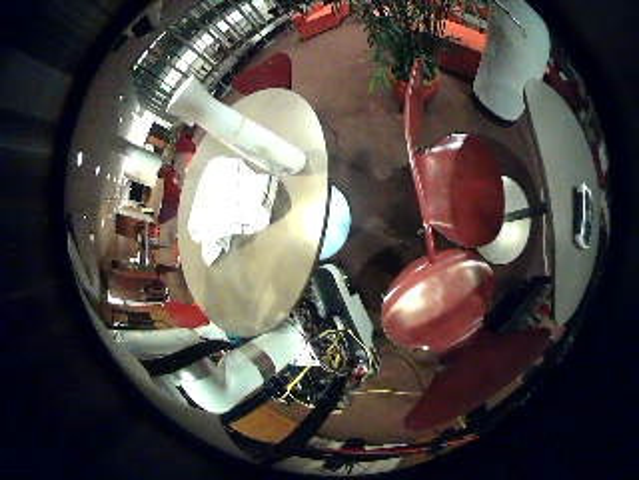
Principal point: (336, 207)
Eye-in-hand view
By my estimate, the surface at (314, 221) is 28.0 centimetres from the camera.
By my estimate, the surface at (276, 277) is 28.5 centimetres from the camera.
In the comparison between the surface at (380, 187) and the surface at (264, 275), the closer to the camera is the surface at (264, 275).
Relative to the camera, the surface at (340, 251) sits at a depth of 103.3 centimetres.
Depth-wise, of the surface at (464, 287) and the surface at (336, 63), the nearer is the surface at (464, 287).
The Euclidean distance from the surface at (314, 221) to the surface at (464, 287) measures 67.4 centimetres.
